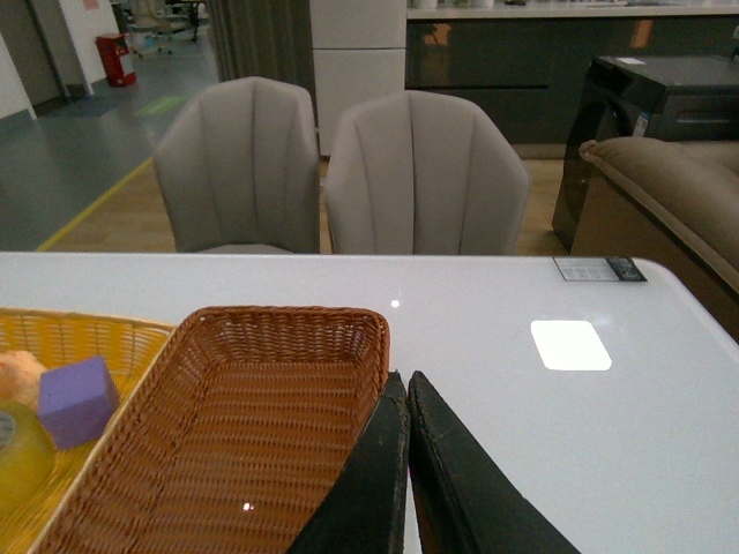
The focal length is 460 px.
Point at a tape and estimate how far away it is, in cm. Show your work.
Location: (27, 449)
Endpoints: (27, 407), (27, 499)
Size in pixels = 499 - 407 = 92 px
Real size: about 8.7 cm
Depth = focal length * real size / size in pixels = 460 * 8.7 / 92 = 43.5 cm
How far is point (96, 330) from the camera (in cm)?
54.0
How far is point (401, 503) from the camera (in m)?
0.067
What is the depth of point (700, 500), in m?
0.439
